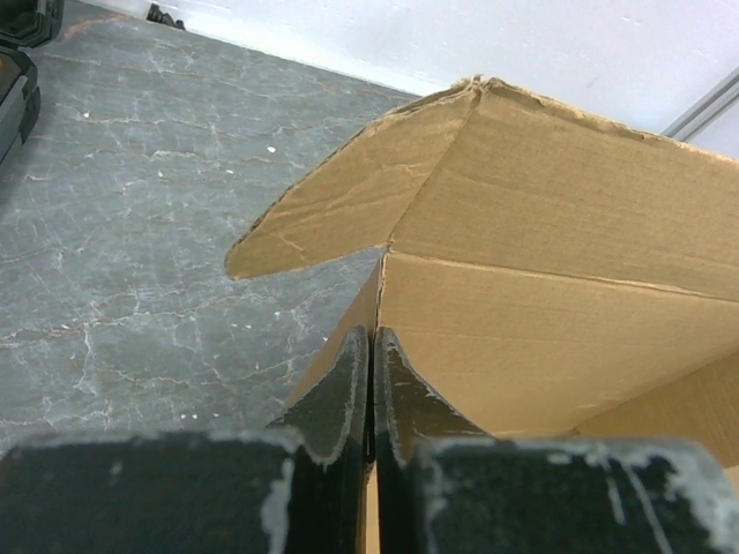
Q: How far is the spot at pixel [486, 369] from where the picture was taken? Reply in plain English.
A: It's 241 mm away.
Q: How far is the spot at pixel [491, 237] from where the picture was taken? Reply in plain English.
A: It's 148 mm away.
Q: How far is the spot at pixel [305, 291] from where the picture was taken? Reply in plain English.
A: It's 418 mm away.
